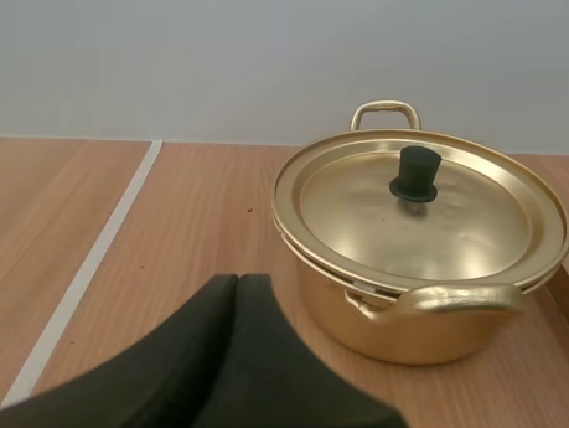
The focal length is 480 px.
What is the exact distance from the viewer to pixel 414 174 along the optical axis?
0.878 feet

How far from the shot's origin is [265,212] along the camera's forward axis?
39.8 cm

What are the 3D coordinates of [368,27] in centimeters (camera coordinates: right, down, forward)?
(7.6, -16.8, 42.3)

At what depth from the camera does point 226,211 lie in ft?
1.31

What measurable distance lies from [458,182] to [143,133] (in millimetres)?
328

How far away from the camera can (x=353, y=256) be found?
0.25m

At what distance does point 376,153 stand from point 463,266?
4.98 inches

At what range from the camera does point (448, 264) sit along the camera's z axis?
0.784 ft

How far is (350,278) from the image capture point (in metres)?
0.23

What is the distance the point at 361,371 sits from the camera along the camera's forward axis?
272 mm

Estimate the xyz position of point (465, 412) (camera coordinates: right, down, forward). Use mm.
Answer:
(93, 102, 251)

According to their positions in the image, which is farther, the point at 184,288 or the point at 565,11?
the point at 565,11

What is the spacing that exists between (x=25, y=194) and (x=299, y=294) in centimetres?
26.1

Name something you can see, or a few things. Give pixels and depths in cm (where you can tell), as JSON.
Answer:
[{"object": "round gold-coloured metal pot", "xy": [425, 324]}, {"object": "small black knob", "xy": [415, 171], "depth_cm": 26.6}]

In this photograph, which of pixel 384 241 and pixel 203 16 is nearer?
pixel 384 241

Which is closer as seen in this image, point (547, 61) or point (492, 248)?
point (492, 248)

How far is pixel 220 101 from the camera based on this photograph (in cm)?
47.1

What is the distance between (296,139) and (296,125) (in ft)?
0.05
